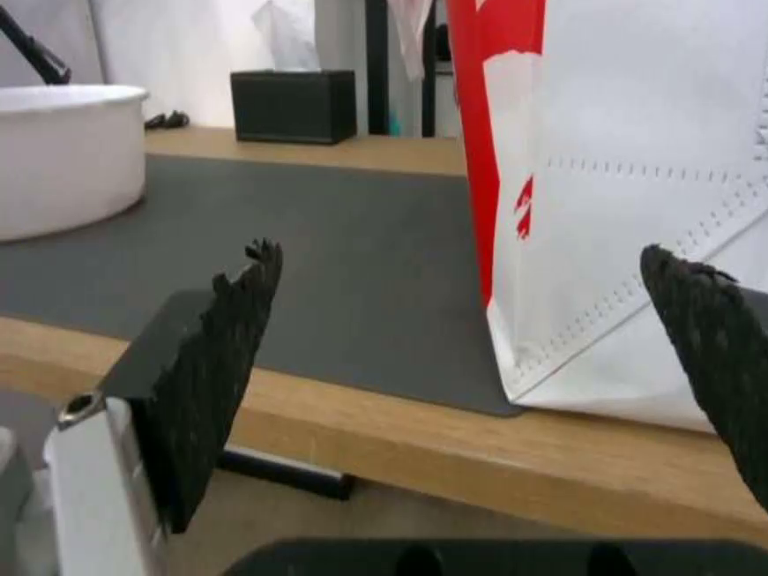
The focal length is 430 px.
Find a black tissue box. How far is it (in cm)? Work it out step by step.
Pixel: (301, 107)
Edge pixels: (234, 107), (355, 107)
Apparent size = 355 - 234 = 121 px
Real size ~ 22.9 cm
Depth = focal length * real size / apparent size = 430 * 22.9 / 121 = 81.4 cm
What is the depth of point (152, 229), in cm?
46.2
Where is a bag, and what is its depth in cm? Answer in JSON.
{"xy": [651, 85], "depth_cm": 19.2}
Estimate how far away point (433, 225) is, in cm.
47.5
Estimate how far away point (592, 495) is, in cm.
22.5
